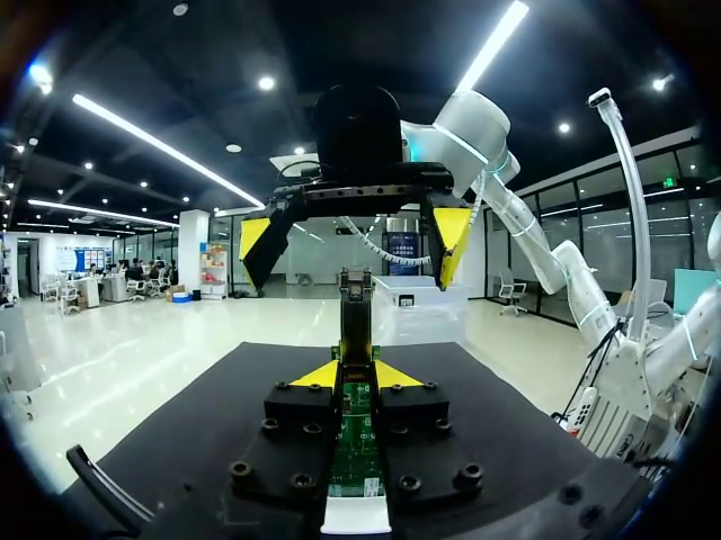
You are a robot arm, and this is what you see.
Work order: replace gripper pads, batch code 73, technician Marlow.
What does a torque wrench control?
How tightly a fastener is turned
Tell me the distance between the camera and the point at (186, 127). Roughly is fine.
1.9m
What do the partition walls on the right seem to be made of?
They seem to be made of glass panels in dark frames.
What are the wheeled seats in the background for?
Sitting at a desk
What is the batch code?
The batch code is 73.
What's the straight distance from the spot located at (355, 315) over to the point at (437, 91)? Roughly is fine.
2.6m
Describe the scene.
A black gripper with yellow parts is in the foreground, above a dark work surface with a green circuit board. A white robot arm stands on the right. Behind them is a bright open office with a shiny pale floor, desks, chairs and a few people in the distance.
i need the depth for the point at (552, 178)
Roughly is fine.
3.0m
